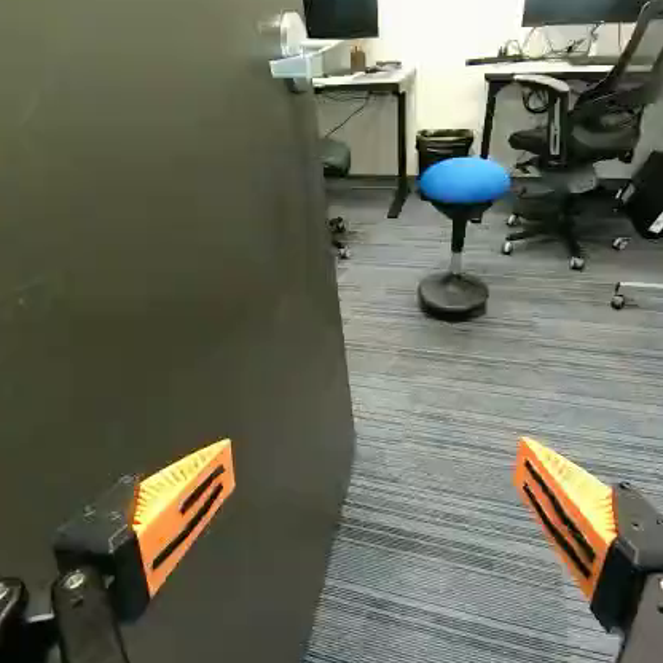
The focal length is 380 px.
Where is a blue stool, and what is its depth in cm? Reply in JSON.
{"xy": [462, 187], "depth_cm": 129.8}
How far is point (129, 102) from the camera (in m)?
0.262
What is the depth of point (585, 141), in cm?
164.0
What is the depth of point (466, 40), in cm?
223.2
